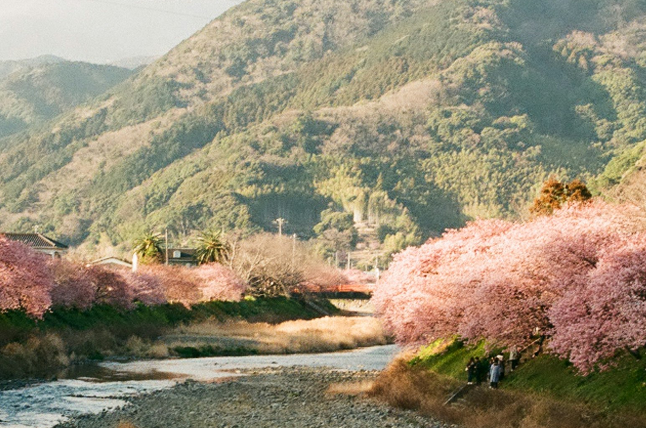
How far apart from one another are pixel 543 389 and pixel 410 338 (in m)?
19.3

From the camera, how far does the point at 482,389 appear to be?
51.4 m

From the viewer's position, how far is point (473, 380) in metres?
54.6

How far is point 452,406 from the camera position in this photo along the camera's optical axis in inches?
1932

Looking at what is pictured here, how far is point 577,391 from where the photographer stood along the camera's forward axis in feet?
147

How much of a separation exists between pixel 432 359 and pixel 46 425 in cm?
2564

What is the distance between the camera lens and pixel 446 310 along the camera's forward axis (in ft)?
193

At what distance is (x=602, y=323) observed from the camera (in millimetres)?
41879

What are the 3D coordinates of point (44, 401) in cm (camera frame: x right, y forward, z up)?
(-1375, 5786, -923)

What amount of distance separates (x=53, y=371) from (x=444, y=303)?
28669 mm

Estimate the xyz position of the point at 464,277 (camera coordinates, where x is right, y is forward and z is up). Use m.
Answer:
(6.65, 57.08, -3.03)

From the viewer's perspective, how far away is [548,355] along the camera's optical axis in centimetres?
5133

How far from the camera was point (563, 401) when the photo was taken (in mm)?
44416

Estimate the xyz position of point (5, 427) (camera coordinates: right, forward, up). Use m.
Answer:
(-12.84, 47.32, -8.63)

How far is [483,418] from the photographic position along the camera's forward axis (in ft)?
147
